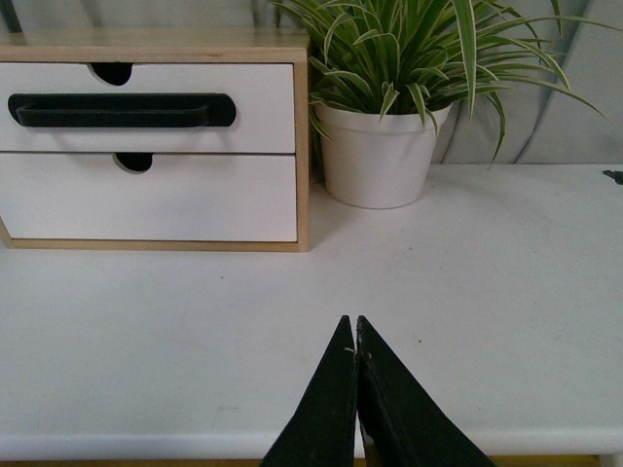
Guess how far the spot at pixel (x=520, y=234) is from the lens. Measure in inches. 18.6 in
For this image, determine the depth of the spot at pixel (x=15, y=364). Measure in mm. 310 mm
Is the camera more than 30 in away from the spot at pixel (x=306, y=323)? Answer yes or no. no
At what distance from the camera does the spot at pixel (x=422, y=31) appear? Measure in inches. 16.4 in
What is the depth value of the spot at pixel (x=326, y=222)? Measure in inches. 19.6 in
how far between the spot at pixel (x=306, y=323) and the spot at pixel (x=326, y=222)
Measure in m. 0.181 m
